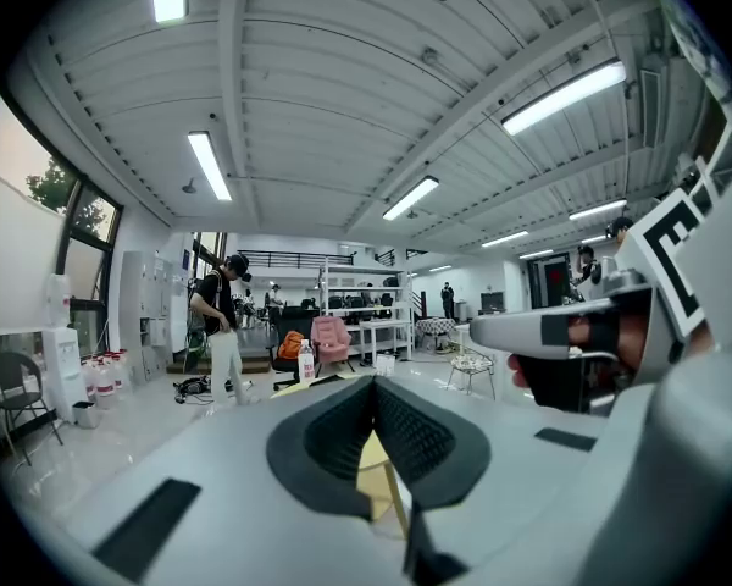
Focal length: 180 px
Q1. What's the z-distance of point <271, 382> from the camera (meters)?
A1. Its depth is about 2.374 m.

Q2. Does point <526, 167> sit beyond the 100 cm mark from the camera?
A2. Yep.

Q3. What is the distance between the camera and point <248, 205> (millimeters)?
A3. Point <248, 205> sits about 2557 mm away.

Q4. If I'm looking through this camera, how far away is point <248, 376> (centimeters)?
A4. Roughly 250.9 cm from the viewpoint.

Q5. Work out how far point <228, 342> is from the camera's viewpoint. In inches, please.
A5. 57.8 in.

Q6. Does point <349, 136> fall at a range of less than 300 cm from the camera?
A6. Yep.

